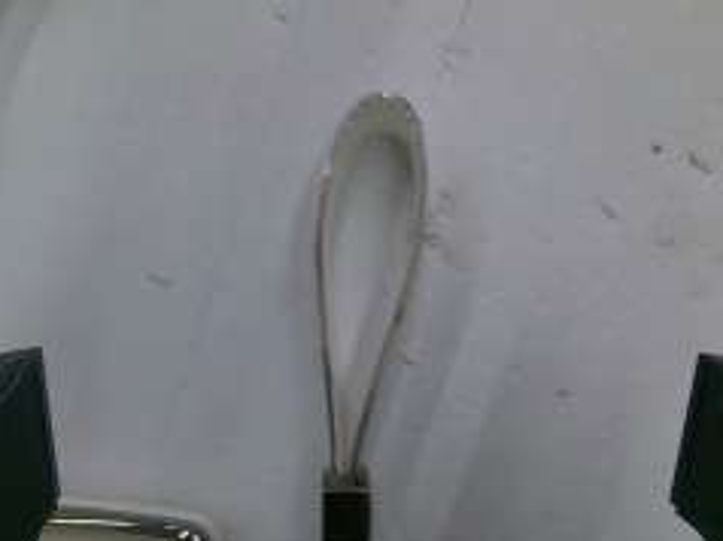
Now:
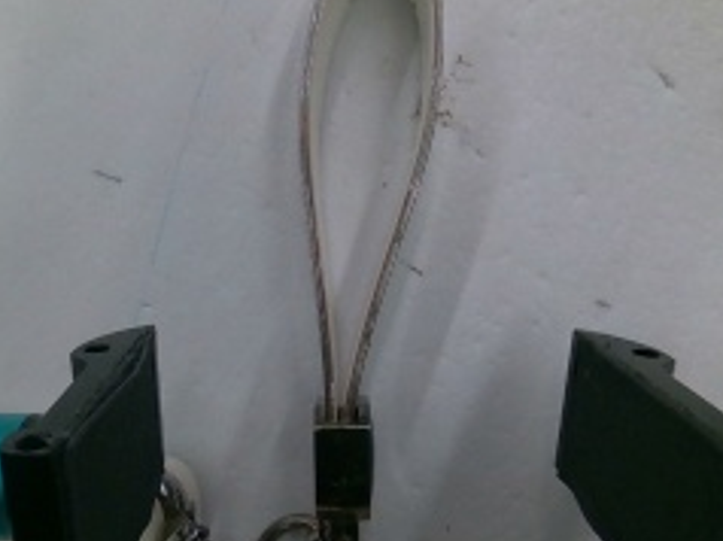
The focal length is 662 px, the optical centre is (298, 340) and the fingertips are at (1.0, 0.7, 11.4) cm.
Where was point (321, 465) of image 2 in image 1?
[327, 523]
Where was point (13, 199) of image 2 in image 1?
[80, 296]
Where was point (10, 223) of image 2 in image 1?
[76, 316]
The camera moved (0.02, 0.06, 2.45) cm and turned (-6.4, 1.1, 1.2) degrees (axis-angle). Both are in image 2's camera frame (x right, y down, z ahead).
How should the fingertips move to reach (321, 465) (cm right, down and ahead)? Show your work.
Same point in image 1: (327, 523)
Lens distortion: small
Without the rotation = (327, 523) rotated by (6.4, -1.1, -1.2) degrees = (317, 445)
Shift in y = 445 - 465 = -20 px
Pixels from centre = 445 - 340 = 105 px
Depth = (focal length × move down - pixels from centre × move ahead) / shift = (662 × 0.06 - 105 × 2.45) / (-20) = (39.72 - 257.25) / (-20) = -217.53 / (-20) = 10.9 cm
Right of the camera = (x - centre x) × depth / focal length = (321 - 298) × 10.9 / 662 = 0.4 cm
Down from the camera = (y - centre y) × depth / focal length = (465 - 340) × 10.9 / 662 = 2.1 cm
Offset = (right, down, depth) - fingertips = (0.4, 2.1, 10.9) - (1.0, 0.7, 11.4) = (-0.6, 1.4, -0.5) cm
Between the fingers? maybe
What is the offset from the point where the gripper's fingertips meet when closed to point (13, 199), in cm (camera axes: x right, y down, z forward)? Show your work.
Same point in image 1: (80, 296)
Lens distortion: small
Without the rotation = (80, 296) rotated by (6.4, -1.1, -1.2) degrees = (61, 225)
Shift in x = 61 - 13 = 48 px
Pixels from centre = 61 - 298 = -237 px
Depth = (focal length × move right - pixels from centre × move ahead) / shift = (662 × 0.02 - (-237) × 2.45) / 48 = (13.24 - (-580.65)) / 48 = 593.89 / 48 = 12.4 cm
Right of the camera = (x - centre x) × depth / focal length = (13 - 298) × 12.4 / 662 = -5.3 cm
Down from the camera = (y - centre y) × depth / focal length = (199 - 340) × 12.4 / 662 = -2.6 cm
Offset = (right, down, depth) - fingertips = (-5.3, -2.6, 12.4) - (1.0, 0.7, 11.4) = (-6.3, -3.3, 1.0) cm
Between the fingers? no
